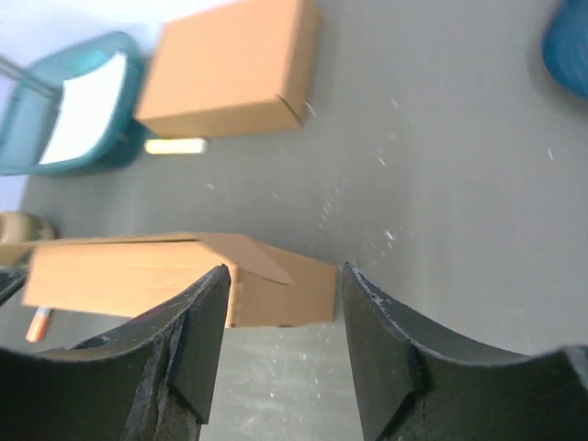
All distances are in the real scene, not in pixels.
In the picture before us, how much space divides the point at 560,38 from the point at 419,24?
16.3 centimetres

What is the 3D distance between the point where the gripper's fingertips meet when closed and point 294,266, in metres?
0.161

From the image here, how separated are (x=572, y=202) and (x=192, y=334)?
37.1 cm

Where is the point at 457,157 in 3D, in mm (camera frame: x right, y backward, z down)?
(176, -385, -71)

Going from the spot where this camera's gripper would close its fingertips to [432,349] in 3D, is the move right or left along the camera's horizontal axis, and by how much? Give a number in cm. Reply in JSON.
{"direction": "right", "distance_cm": 3.1}

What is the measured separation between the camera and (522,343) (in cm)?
31.4

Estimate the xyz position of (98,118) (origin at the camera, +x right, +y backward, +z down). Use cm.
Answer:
(-35.1, -64.1, -19.0)

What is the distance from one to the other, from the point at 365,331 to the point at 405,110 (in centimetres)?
38.0

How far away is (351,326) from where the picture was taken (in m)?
0.127

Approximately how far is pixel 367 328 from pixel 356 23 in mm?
508

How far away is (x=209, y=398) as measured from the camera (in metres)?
0.114

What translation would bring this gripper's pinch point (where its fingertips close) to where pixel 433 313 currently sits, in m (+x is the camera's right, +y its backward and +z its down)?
(0.141, -0.204, 0.069)

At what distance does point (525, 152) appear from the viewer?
357 mm

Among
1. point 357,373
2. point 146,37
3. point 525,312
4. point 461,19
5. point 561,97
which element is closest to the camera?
point 357,373

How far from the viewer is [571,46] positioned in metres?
0.345

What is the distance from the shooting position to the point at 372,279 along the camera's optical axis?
0.389 m

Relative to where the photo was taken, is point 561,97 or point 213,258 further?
point 561,97

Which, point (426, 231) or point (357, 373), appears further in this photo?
point (426, 231)

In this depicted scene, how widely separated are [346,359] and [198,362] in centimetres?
30.7

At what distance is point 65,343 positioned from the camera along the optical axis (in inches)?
22.58

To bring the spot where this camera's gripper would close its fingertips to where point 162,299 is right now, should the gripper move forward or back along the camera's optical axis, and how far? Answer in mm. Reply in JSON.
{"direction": "forward", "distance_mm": 119}

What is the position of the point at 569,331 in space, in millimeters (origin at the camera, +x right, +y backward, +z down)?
(234, -302, 91)

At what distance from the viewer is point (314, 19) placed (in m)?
0.508

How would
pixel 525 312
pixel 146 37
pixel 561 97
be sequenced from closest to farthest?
pixel 525 312
pixel 561 97
pixel 146 37

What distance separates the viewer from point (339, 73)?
1.598ft

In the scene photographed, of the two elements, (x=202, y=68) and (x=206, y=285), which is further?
(x=202, y=68)

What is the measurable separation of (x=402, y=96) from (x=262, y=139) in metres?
0.197
